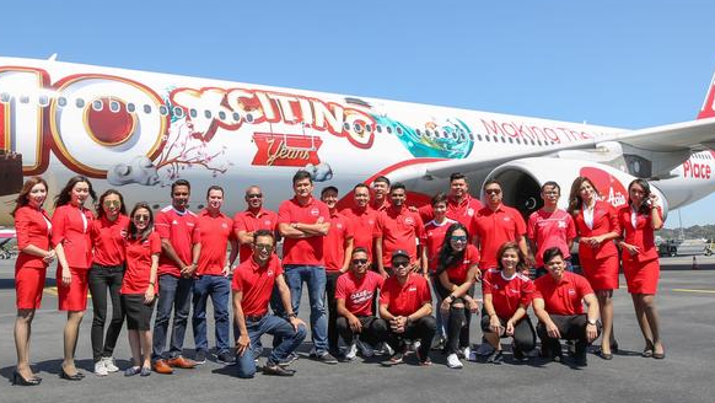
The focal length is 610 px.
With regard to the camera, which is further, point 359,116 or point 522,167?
point 359,116

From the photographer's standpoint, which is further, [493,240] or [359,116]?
[359,116]

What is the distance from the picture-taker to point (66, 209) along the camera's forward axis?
4710 millimetres

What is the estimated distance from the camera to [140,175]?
31.6ft

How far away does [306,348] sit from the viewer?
5.70 meters

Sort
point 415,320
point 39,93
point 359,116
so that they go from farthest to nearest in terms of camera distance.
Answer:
point 359,116 → point 39,93 → point 415,320

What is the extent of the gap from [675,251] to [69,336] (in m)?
29.8

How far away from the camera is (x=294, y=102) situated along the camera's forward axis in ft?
37.9

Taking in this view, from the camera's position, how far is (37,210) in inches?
182

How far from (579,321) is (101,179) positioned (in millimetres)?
7426

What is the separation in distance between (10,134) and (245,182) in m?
3.57

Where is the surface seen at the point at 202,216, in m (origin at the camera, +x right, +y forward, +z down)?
(-1.37, 5.35, 0.14)

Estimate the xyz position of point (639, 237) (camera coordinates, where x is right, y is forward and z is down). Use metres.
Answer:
(2.51, 5.37, 0.32)

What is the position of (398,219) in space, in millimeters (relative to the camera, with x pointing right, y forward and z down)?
(411, 6033, 178)

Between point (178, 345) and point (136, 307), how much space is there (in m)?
0.49

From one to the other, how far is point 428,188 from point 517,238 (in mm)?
6883

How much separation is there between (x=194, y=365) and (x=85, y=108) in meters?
5.98

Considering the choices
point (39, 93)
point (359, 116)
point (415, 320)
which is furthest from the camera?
point (359, 116)

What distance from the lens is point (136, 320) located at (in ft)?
15.3

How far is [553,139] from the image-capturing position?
1630cm

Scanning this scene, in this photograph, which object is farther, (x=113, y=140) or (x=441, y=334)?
(x=113, y=140)

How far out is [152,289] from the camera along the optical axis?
473cm

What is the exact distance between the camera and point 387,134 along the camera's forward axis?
12598mm
